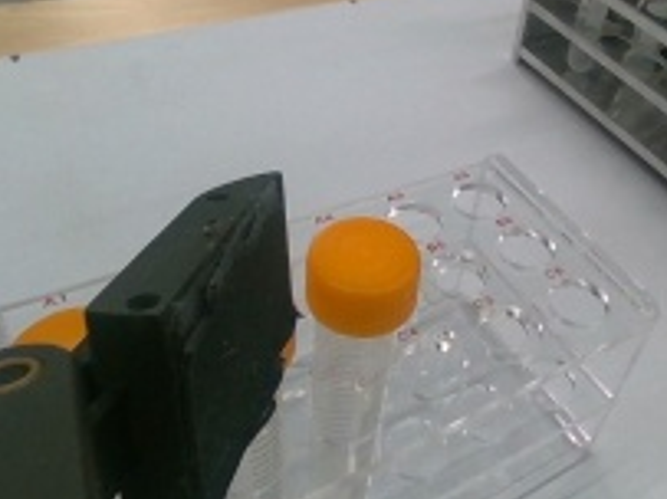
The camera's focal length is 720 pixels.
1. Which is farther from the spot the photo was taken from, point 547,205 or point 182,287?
point 547,205
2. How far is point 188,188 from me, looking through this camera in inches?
12.9 inches
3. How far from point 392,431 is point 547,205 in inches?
3.6 inches
